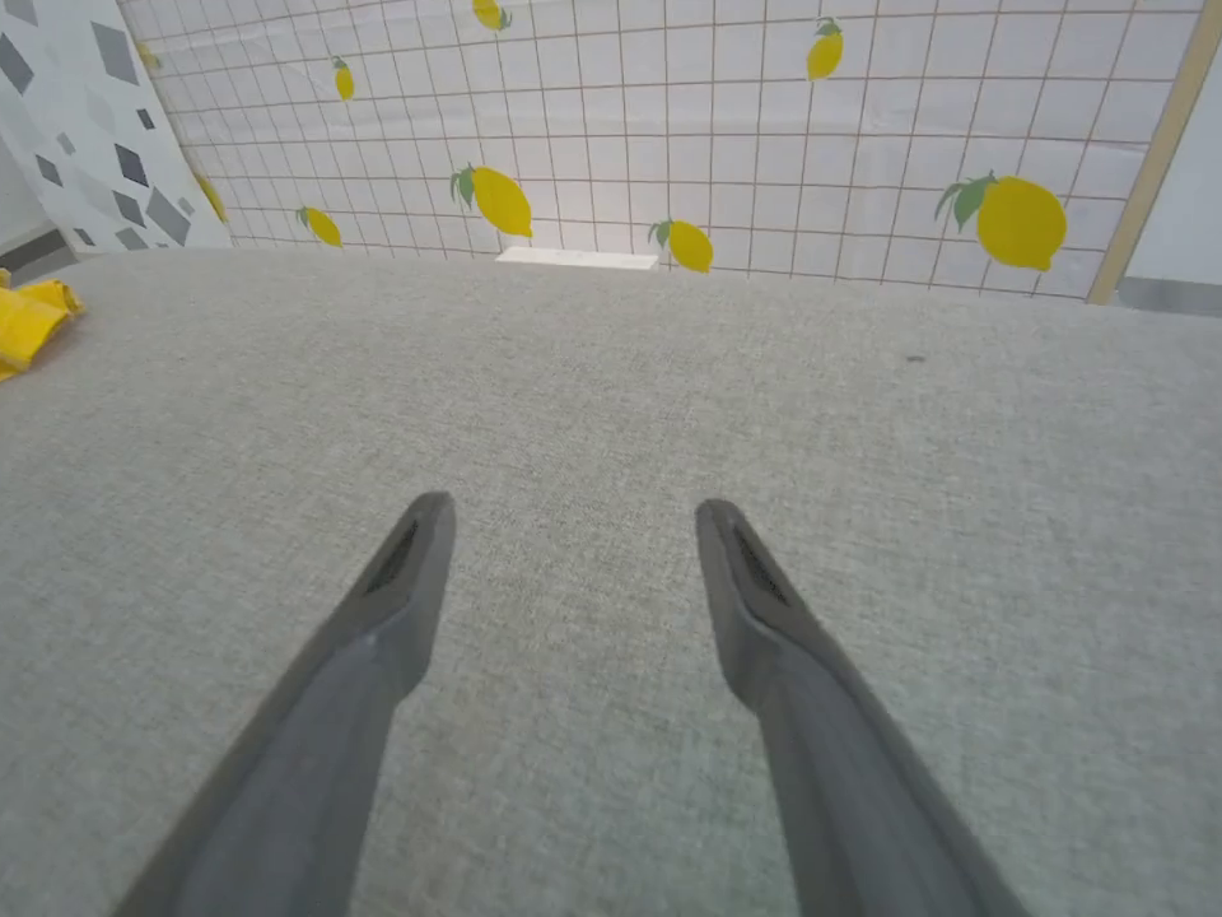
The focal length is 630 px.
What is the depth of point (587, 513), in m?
0.154
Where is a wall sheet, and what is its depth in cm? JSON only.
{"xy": [755, 127], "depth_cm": 66.0}
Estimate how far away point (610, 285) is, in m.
0.264
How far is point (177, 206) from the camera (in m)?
1.130
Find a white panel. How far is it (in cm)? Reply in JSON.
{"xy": [79, 116], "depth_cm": 107.4}
